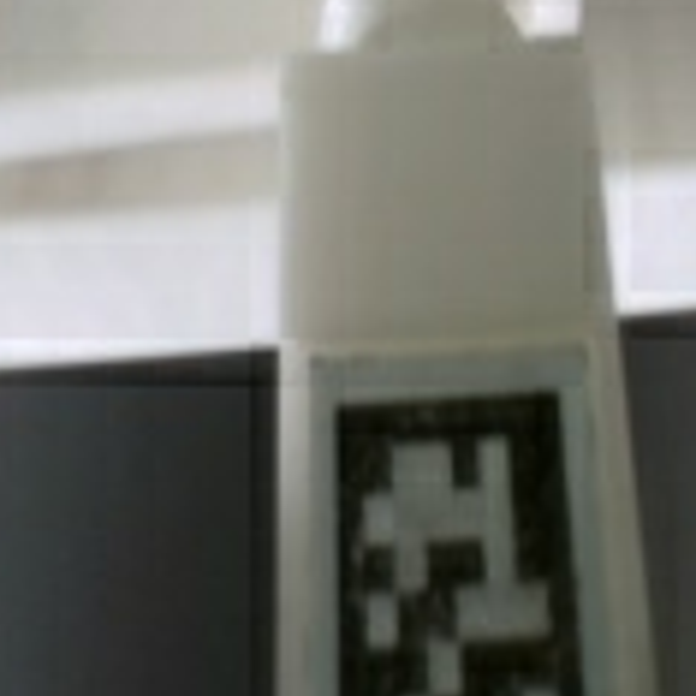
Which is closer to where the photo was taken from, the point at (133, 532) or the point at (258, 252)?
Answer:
the point at (258, 252)
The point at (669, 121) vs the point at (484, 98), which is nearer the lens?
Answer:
the point at (484, 98)
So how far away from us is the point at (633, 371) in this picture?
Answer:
approx. 8.5 in
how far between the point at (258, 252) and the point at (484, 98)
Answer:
approx. 3.0 in
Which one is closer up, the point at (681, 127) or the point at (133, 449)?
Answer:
the point at (681, 127)
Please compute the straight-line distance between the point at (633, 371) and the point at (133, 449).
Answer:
approx. 4.7 in
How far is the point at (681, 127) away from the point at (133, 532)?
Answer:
approx. 5.9 in
